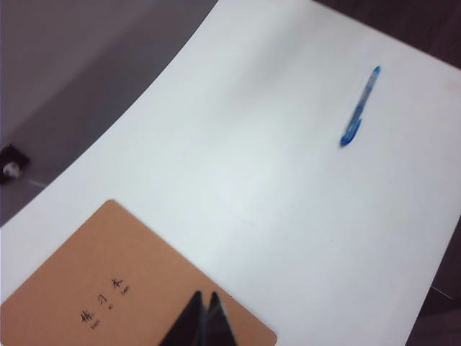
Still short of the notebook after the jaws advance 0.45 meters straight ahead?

no

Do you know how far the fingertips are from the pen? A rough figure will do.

approximately 0.43 meters

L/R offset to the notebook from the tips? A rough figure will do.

left 0.14 meters

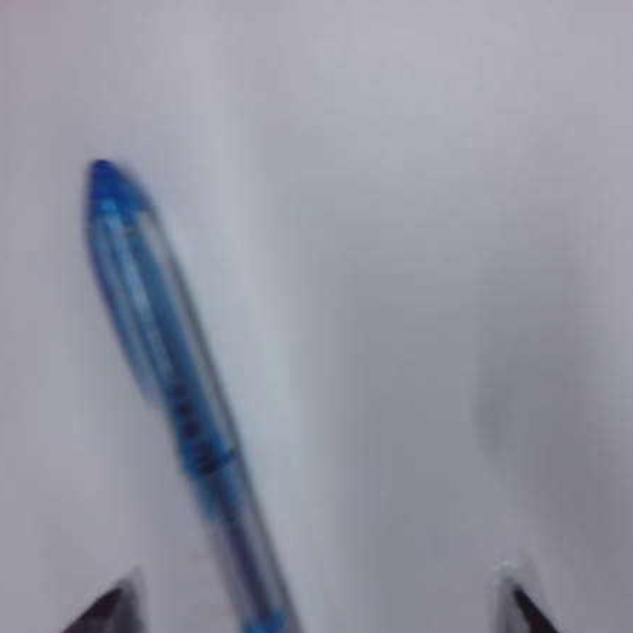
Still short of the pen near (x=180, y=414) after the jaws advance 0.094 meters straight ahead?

no

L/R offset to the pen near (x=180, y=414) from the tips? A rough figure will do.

left 0.03 meters

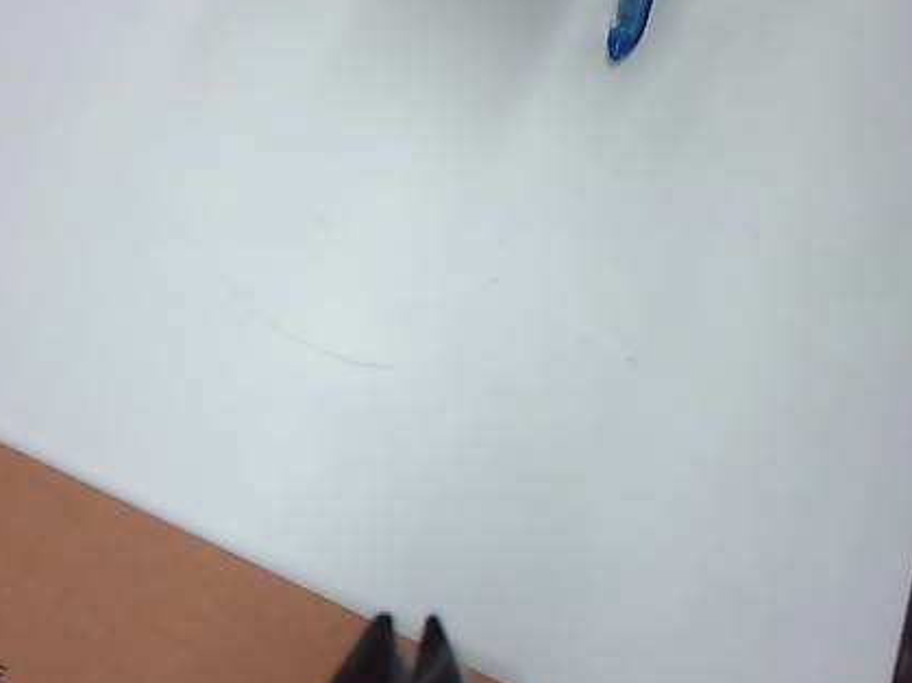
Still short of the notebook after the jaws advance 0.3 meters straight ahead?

no

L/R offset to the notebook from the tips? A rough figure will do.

left 0.14 meters

